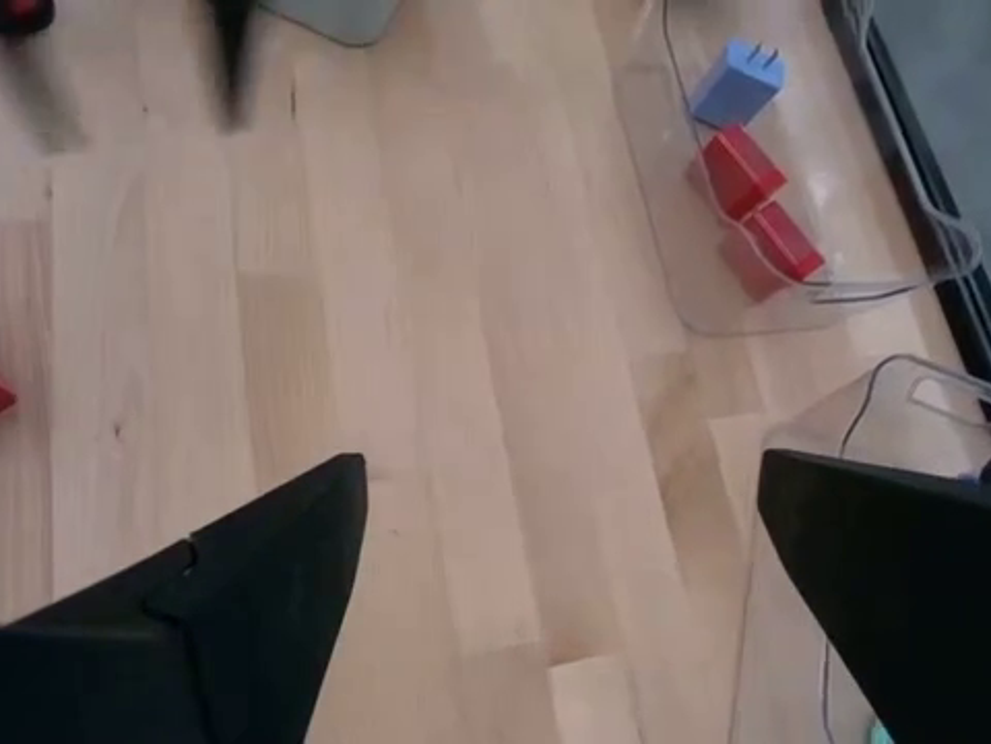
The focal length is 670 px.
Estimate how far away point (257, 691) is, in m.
0.07
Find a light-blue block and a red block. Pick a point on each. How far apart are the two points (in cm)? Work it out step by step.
Light-blue block: pixel (740, 85), depth ≈ 48.2 cm
Red block: pixel (748, 178), depth ≈ 46.1 cm
Gap in the image plane ≈ 7.4 cm
Depth gap = 48.2 - 46.1 = 2.1 cm
Distance = √(gap in the image plane² + depth gap²) = √(7.4² + 2.1²) = 7.7 cm
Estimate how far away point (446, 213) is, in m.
0.44
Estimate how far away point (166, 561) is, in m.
0.07
